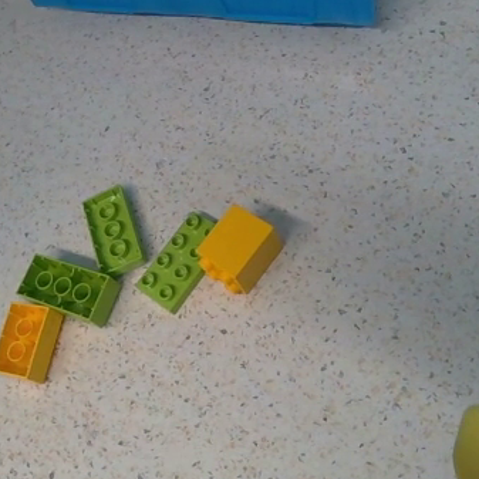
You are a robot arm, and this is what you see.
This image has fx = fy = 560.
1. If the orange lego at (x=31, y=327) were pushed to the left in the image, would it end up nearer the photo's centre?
no
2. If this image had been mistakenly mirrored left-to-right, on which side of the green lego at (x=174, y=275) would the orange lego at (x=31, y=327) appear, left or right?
right
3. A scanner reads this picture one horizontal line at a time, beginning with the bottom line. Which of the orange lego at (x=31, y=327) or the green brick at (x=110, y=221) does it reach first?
the orange lego
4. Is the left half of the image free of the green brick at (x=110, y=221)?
no
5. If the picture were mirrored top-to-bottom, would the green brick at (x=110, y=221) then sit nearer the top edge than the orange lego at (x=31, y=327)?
no
